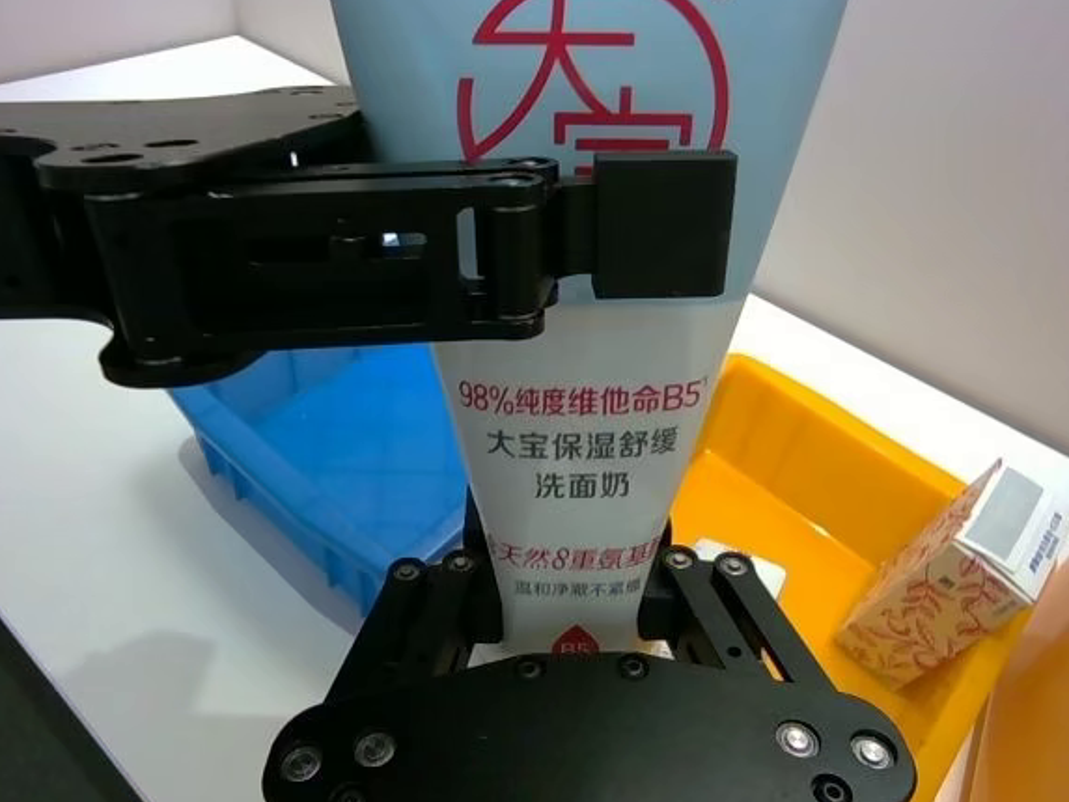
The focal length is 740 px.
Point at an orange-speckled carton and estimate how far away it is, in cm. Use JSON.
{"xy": [976, 564], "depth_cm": 27.4}
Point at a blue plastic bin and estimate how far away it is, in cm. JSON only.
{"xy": [334, 441], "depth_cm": 41.1}
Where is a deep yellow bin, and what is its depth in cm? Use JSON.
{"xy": [795, 483], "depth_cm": 40.3}
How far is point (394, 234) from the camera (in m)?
0.089
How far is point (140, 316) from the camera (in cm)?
8.2
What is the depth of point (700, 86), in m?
0.092
